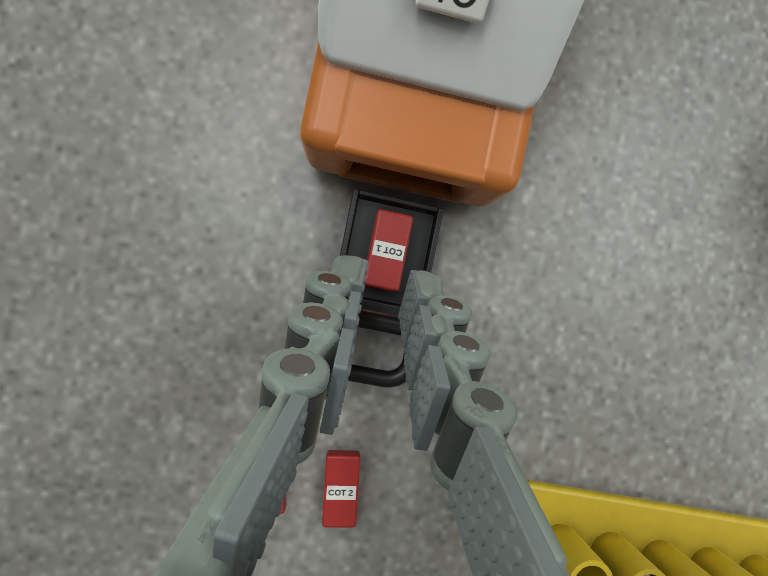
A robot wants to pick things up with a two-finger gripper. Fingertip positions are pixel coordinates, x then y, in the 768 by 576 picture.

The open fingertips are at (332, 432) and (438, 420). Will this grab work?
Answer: No

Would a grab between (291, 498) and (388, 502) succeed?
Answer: Yes

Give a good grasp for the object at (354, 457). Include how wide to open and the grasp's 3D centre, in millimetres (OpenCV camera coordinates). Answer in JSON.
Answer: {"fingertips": [[304, 485], [379, 484]], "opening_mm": 40, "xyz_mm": [-22, 105, 219]}

